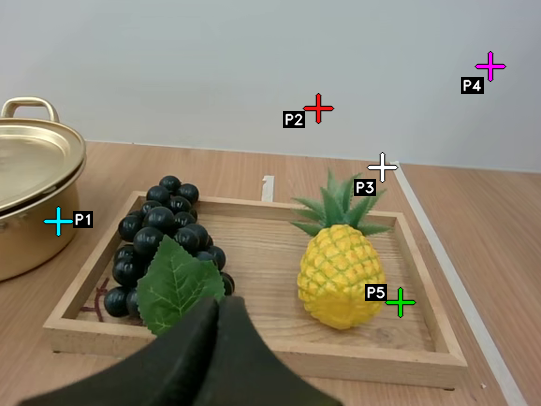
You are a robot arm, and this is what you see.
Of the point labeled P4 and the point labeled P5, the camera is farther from the point labeled P4.
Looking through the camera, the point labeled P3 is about 47.4 cm away.
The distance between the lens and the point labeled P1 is 28.6 cm.
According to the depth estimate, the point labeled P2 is 45.3 cm from the camera.
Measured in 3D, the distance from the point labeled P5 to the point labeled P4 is 31.1 cm.
